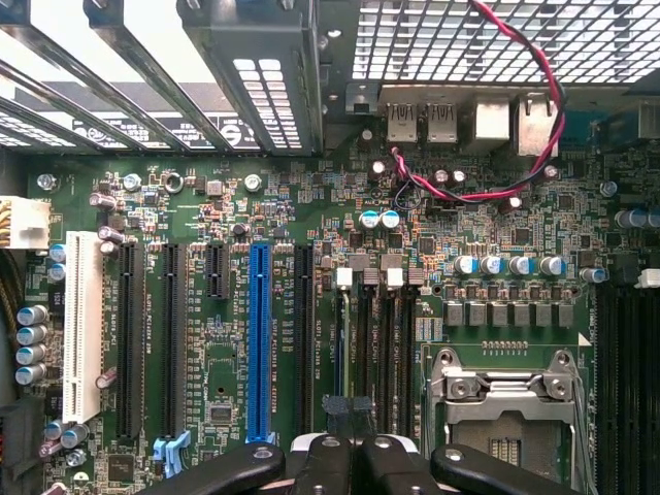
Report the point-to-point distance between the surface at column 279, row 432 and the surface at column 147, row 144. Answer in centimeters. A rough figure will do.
About 15 cm.
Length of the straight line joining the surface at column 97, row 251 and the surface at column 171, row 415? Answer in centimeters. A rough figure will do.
About 8 cm.
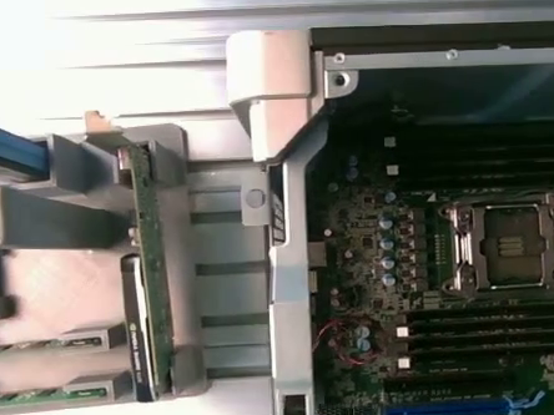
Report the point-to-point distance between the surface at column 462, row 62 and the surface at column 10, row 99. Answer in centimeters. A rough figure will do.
About 35 cm.
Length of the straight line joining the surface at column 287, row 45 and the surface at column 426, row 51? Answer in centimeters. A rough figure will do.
About 6 cm.
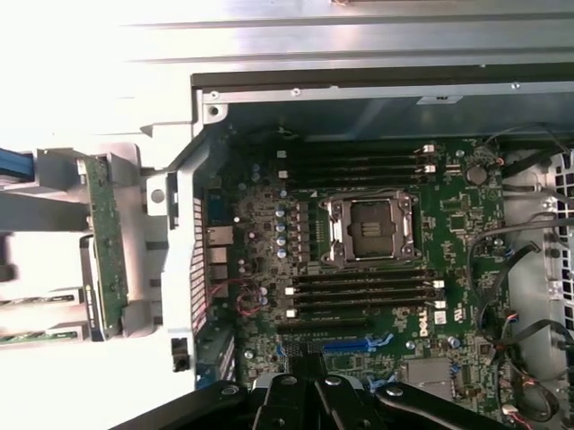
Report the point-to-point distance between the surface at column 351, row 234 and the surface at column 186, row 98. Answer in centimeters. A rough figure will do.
About 21 cm.
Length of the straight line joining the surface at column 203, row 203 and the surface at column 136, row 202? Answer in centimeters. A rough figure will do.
About 9 cm.
